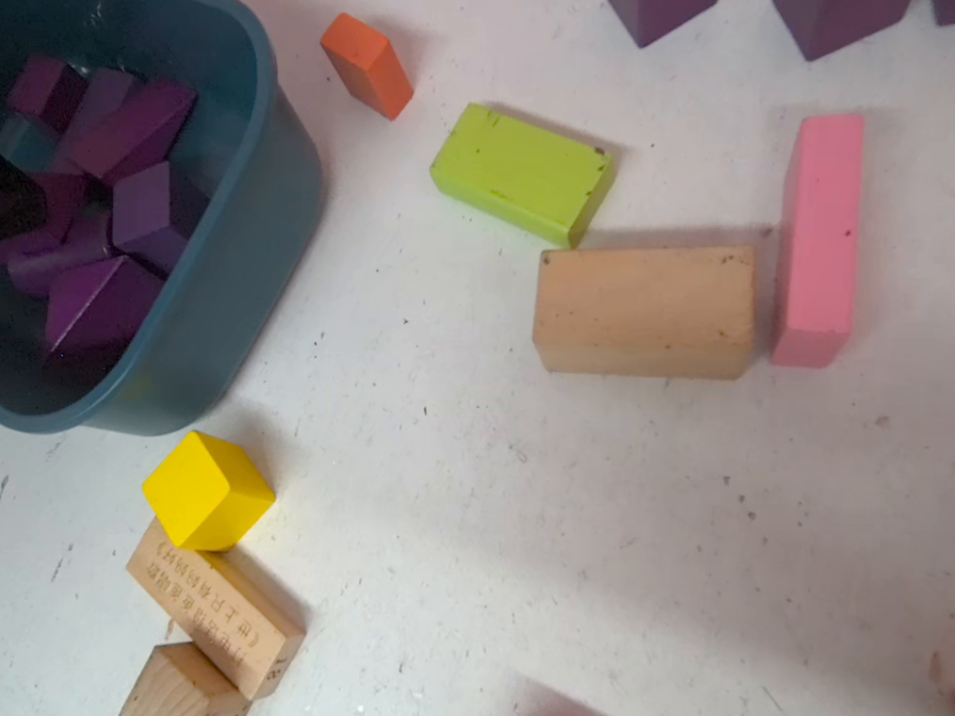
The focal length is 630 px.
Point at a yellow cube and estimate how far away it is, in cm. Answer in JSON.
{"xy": [211, 494], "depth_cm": 22.9}
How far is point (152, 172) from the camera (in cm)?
27.5
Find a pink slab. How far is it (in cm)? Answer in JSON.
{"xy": [814, 321], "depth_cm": 17.2}
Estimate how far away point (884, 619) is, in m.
0.173
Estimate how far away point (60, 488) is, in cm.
29.8
